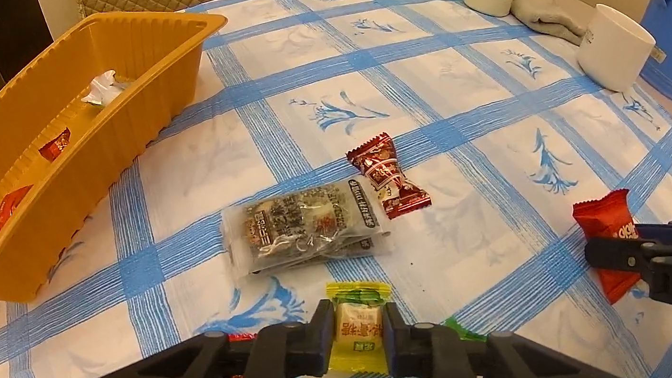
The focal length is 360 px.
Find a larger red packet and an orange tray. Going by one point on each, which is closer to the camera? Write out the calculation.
Larger red packet: pixel (375, 158), depth: about 20.9 cm
Orange tray: pixel (153, 51), depth: about 25.2 cm
Depths: 20.9 < 25.2
Closer to the camera: larger red packet
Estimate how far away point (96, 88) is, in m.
0.239
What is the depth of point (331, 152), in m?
0.233
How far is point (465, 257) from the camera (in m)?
0.195
